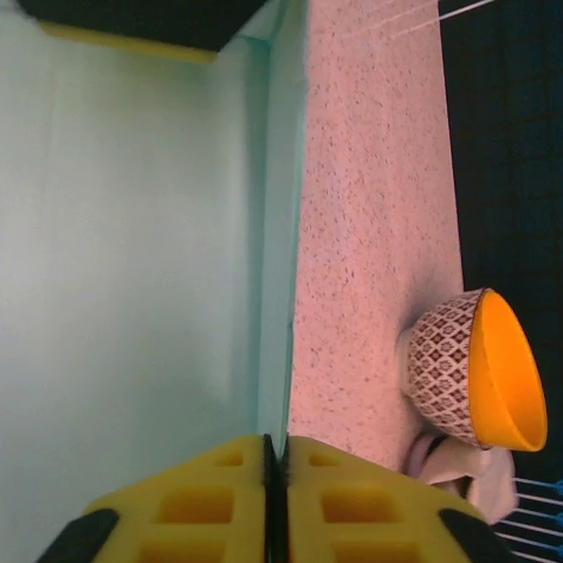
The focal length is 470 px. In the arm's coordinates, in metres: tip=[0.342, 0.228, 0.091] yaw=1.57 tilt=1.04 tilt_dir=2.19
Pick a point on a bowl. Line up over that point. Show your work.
Bowl: at (480, 373)
Going straight down, the gripper lands at: (60, 414)
Error right in the picture ≈ 0.232 m
Error up in the picture ≈ -0.005 m (as if seen from straight overhead; perspective puts the point's pixel above the landing spot)
Picture right, in the arm's axes = (cos(yaw), sin(yaw)) = (cos(1.57), sin(1.57)) = (0.001, 1.000)
Picture up, in the arm's axes = (-sin(yaw), cos(yaw)) = (-1.000, 0.001)
Move = error right · picture right + error up · picture up = 0.232 · (0.001, 1.000) + (-0.005) · (-1.000, 0.001) = (0.005, 0.232) m
New position = tip + move = (0.342, 0.228) + (0.005, 0.232) = (0.347, 0.460) m
Length of the move = √(0.005² + 0.232²) = 0.232 m
Lined up to begin with (within 0.02 m)? 0.232 ≥ 0.02, so no
